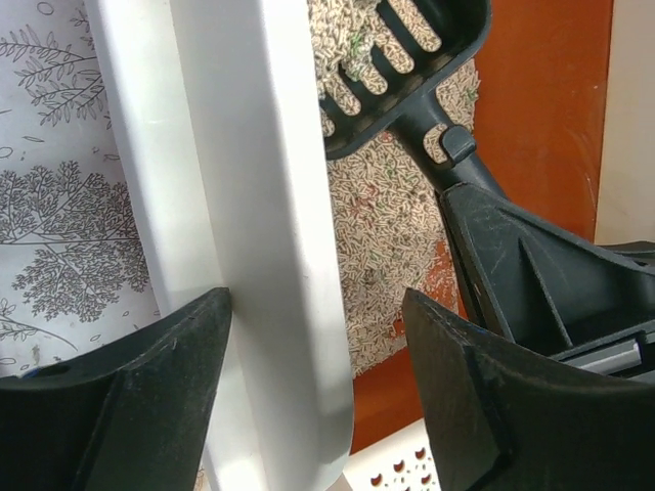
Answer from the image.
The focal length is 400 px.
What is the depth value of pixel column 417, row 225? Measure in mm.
318
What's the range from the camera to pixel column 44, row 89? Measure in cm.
20.1
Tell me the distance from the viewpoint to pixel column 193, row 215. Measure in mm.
123
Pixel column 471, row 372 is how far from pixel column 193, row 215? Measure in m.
0.088
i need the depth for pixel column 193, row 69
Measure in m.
0.109
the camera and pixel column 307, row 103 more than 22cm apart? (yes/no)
No
